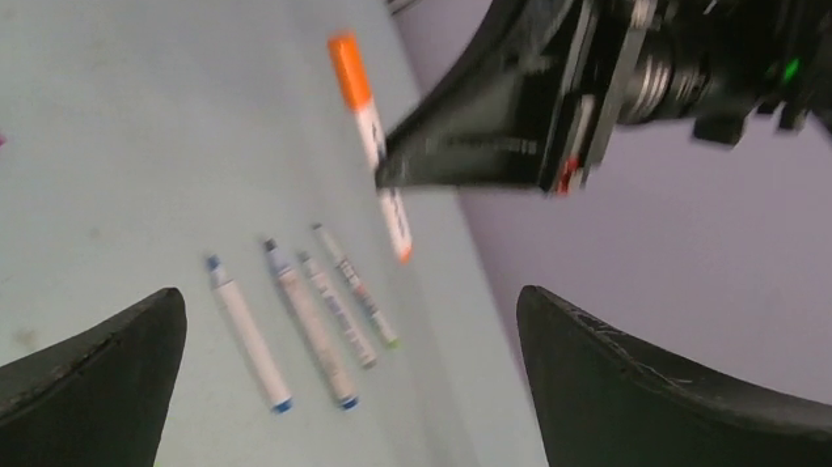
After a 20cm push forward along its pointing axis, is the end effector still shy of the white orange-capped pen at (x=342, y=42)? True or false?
false

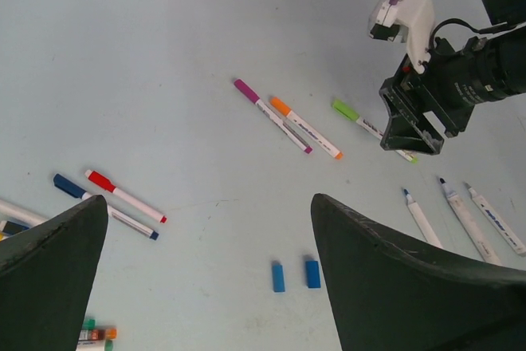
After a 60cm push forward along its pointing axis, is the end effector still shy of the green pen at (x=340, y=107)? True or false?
false

